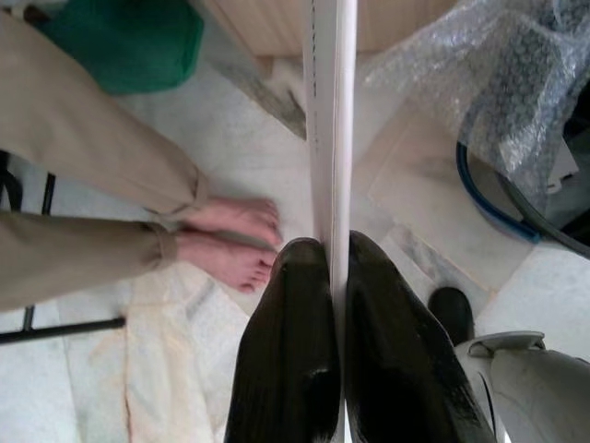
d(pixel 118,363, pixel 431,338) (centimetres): 87.2
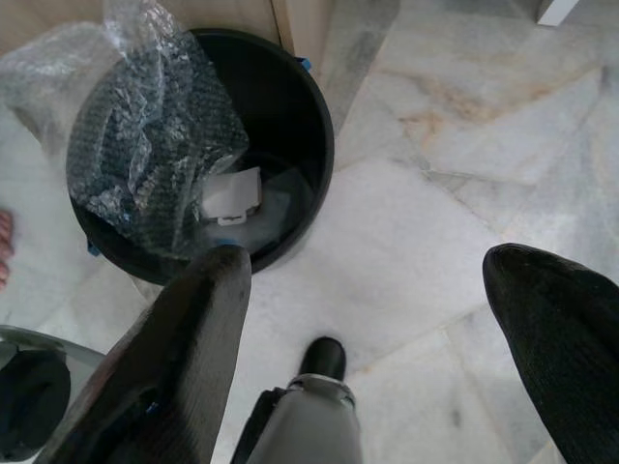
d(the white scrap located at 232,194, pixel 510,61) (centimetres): 52.3
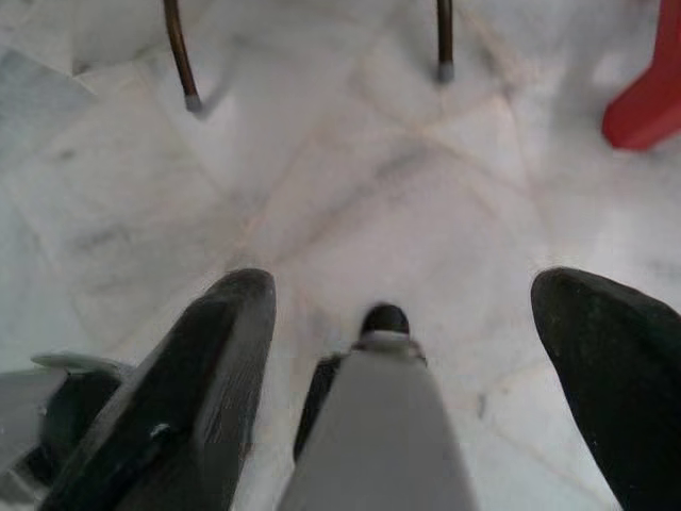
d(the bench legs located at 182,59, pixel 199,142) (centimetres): 12.1
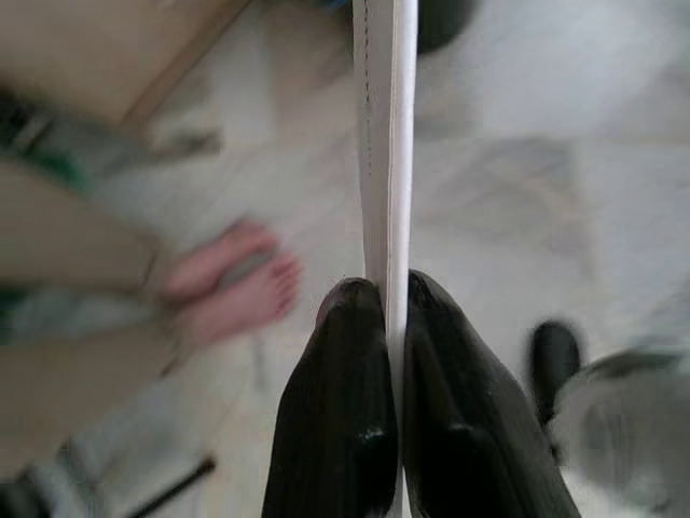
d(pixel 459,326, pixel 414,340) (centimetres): 0.8
